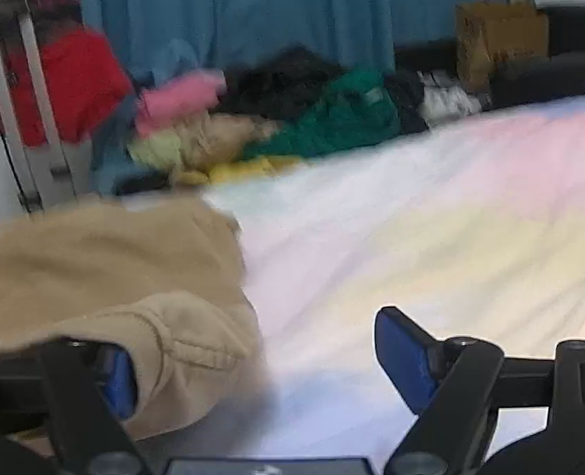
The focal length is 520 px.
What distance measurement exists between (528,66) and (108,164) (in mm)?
1112

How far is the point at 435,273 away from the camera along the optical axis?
14.84 inches

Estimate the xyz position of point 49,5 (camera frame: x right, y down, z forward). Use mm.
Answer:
(-778, -731, 1409)

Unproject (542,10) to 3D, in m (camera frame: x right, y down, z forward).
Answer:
(0.873, -0.760, 1.512)

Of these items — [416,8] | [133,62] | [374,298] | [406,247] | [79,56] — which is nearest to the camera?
[374,298]

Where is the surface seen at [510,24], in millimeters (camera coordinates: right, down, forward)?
(700, -660, 1442)

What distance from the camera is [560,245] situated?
384 mm

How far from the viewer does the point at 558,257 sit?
367 millimetres

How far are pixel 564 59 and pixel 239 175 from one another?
0.826 m

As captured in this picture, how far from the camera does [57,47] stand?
1.114 meters

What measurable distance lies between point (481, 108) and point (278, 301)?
124.0 centimetres

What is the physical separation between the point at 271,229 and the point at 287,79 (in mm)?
938

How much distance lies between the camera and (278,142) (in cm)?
119.6

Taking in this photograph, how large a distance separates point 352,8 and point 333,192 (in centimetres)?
127.8

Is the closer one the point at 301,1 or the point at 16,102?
the point at 16,102

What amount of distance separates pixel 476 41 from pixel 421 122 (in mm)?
532

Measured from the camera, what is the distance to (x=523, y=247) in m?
0.389

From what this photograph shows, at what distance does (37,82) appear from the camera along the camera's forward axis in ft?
3.595

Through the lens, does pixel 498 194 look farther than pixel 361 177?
No

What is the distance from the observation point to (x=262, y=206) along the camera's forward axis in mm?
521

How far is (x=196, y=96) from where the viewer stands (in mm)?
1361

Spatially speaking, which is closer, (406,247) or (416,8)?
(406,247)

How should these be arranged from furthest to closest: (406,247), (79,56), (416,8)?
(416,8), (79,56), (406,247)
